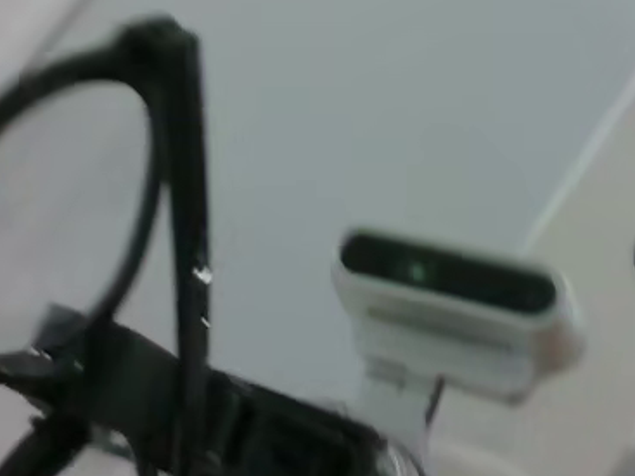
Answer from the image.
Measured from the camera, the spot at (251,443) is 31.8 centimetres away.
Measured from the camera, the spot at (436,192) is 80.6 centimetres away.
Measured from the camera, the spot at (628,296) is 185.3 centimetres away.
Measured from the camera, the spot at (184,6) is 83.6 centimetres away.
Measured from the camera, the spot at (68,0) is 82.7 centimetres away.
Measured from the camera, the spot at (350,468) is 31.8 centimetres away.
